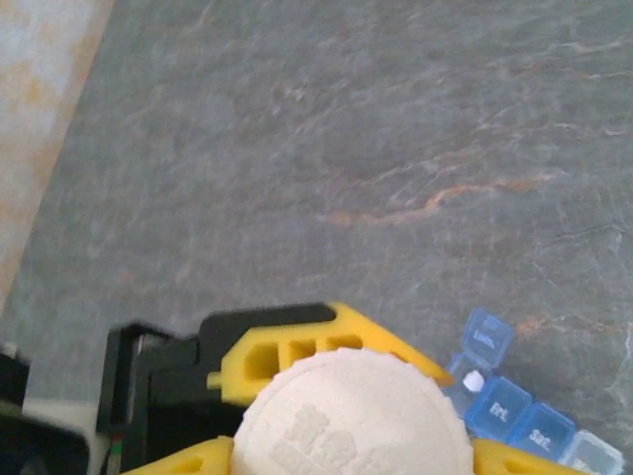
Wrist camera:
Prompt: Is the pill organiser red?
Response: No, it's translucent blue.

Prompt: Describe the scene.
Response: A yellow and black gripper is around a white round cap with a ridged edge at the bottom of the view. To its right, a translucent blue pill organiser has one lid open with something small and white in that compartment. They are over a grey, veined, stone-look surface.

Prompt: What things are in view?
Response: A white ridged round cap, yellow and black gripper parts, and a blue pill organiser on a grey stone-look surface.

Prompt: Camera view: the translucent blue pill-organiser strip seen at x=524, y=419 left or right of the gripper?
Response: To bring the tool in line with the translucent blue pill-organiser strip seen at x=524, y=419, nudge it right.

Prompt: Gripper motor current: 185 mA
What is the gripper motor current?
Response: The gripper motor current is 185 mA.

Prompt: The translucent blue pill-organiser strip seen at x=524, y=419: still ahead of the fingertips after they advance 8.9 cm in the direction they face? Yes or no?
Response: Yes

